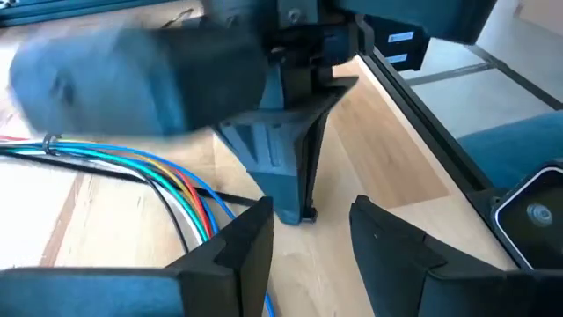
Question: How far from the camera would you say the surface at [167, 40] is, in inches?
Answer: 2.5 in

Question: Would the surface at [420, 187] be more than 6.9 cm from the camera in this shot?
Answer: yes

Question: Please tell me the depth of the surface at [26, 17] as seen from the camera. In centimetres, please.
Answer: 37.7 cm

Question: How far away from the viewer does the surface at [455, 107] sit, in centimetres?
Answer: 149.4 cm

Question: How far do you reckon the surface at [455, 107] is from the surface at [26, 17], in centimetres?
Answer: 167.8 cm

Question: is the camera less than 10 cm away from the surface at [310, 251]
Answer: no

